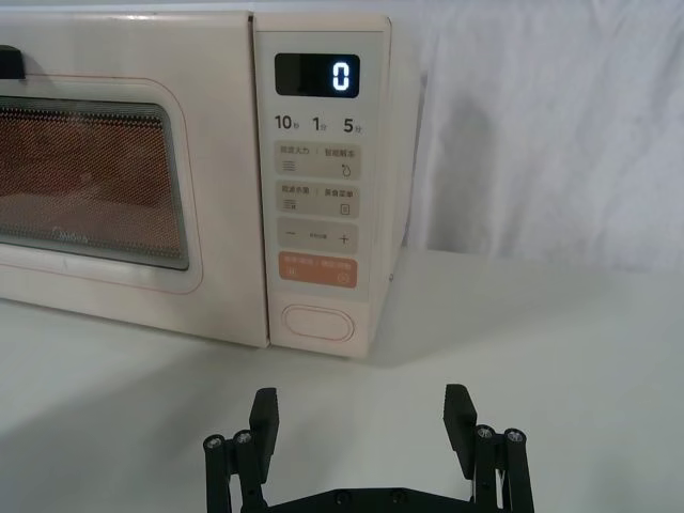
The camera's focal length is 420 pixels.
I'd like the distance from the camera to the spot at pixel [383, 304].
A) 15.4 in
B) 26.5 in
A
Range to the wide oval button at [319, 322]?
A) 12.8 in
B) 8.3 in
A
Please tell me the depth of the orange key at [319, 269] as seen from the camera.
A) 5.1 in
B) 7.8 in
C) 12.0 in
C
For the spot at pixel [312, 459] and the spot at pixel [436, 112], whose distance to the camera is larger?
A) the spot at pixel [436, 112]
B) the spot at pixel [312, 459]
A
From this vantage point, how far off is the spot at pixel [675, 231]?
A) 13.0 in
B) 7.8 in
C) 21.9 in
D) 36.8 in
C
What's the z-distance of the spot at pixel [247, 139] from the camera?
A) 19.4 in
B) 6.1 in
C) 10.9 in
C
the depth at the spot at pixel [481, 188]?
A) 15.1 in
B) 23.4 in
C) 9.7 in
D) 6.2 in
B
